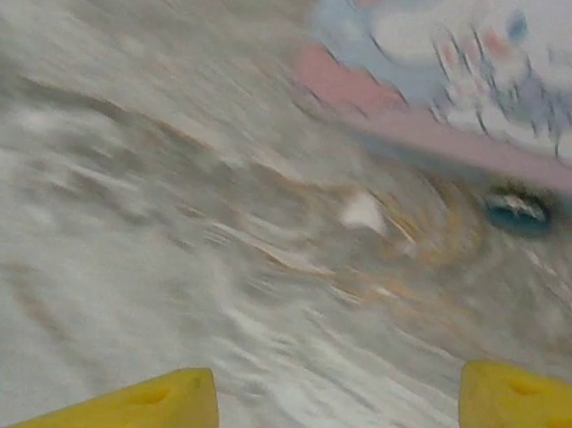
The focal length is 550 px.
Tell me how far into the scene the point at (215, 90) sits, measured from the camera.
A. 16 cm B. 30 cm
B
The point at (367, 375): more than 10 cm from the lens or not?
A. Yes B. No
A
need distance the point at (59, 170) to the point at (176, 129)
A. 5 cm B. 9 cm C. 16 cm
B
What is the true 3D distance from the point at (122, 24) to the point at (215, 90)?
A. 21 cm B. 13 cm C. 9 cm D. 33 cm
C
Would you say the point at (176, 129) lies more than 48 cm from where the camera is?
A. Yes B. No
B
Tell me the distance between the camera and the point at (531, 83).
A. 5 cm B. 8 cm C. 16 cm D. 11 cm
C
